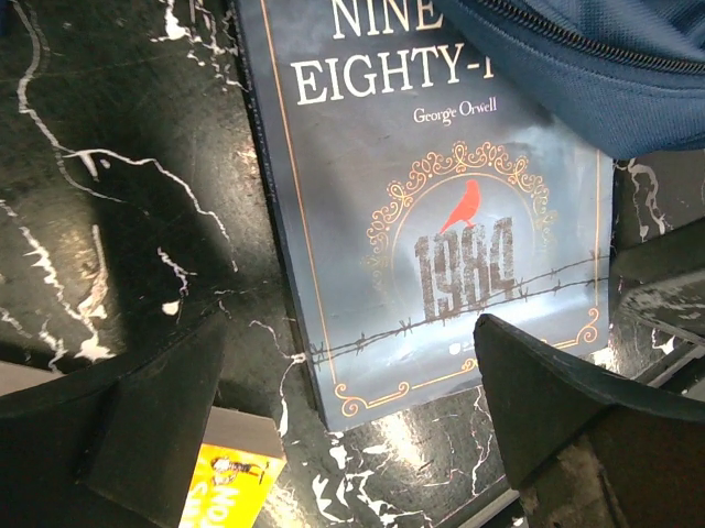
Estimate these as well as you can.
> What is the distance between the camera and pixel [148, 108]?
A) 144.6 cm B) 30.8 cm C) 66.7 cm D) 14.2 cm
D) 14.2 cm
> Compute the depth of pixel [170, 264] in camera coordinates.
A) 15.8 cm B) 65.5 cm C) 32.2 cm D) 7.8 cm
A) 15.8 cm
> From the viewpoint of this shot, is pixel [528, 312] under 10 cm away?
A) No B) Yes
A) No
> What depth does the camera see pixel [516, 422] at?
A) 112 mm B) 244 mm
A) 112 mm
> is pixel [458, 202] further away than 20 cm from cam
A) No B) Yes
A) No
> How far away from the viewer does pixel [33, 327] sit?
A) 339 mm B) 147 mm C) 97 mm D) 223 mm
B) 147 mm
